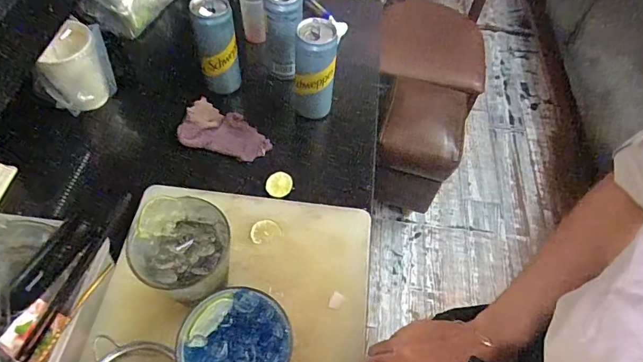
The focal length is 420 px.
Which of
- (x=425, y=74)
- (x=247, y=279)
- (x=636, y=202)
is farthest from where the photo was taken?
(x=425, y=74)

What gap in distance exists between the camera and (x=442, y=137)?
115.0 cm

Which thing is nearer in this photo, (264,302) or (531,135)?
(264,302)

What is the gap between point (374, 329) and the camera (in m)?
1.272

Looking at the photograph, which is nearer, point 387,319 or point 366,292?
point 366,292

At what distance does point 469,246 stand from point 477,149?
0.448 meters

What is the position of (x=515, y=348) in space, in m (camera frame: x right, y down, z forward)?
(0.170, 0.146, 0.367)

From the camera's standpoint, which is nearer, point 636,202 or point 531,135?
point 636,202

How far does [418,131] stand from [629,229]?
0.824 m

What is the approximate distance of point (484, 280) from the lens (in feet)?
4.563

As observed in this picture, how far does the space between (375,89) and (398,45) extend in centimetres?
13.8

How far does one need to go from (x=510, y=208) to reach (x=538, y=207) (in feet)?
0.337

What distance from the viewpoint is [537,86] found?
1.911 m

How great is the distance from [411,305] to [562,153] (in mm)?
933

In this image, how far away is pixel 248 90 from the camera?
0.934 metres

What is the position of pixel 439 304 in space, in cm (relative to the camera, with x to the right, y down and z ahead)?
(37.8, 39.6, 134.6)

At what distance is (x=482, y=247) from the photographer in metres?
1.456

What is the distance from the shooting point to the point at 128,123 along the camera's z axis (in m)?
0.685

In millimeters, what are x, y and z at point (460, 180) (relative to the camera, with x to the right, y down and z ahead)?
(533, -2, 1605)

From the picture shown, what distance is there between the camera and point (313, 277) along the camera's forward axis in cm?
49.6

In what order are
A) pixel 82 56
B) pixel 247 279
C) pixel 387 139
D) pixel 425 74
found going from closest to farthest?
pixel 247 279
pixel 82 56
pixel 387 139
pixel 425 74

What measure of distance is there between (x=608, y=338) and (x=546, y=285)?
140 millimetres

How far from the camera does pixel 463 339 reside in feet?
1.244
